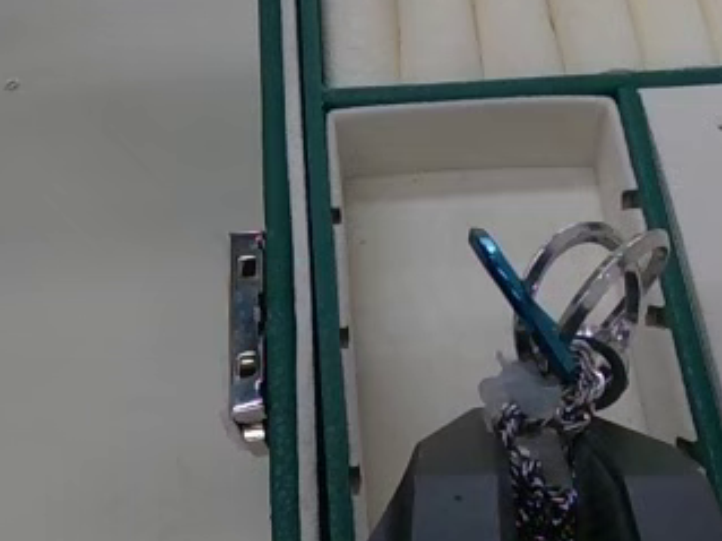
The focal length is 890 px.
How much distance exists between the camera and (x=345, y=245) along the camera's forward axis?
149 mm

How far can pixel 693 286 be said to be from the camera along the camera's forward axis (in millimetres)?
133

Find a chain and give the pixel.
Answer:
(533, 514)

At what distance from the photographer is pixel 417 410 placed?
13.6 centimetres

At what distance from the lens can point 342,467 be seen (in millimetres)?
123

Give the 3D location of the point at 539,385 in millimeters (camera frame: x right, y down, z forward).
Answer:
(20, 13, 96)

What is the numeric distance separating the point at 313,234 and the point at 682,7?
84 mm

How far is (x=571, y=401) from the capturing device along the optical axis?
0.095 meters

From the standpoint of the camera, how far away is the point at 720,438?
0.389 feet

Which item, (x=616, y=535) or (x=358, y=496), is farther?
(x=358, y=496)

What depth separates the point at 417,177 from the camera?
15.8 centimetres

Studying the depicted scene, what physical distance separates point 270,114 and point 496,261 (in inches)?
2.95

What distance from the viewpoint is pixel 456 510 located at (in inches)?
2.88

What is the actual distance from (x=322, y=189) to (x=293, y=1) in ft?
0.138

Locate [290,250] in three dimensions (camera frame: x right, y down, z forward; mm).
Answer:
(-11, -3, 147)

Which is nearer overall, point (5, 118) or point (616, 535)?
point (616, 535)

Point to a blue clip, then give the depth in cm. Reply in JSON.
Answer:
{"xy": [526, 302], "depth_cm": 9.7}
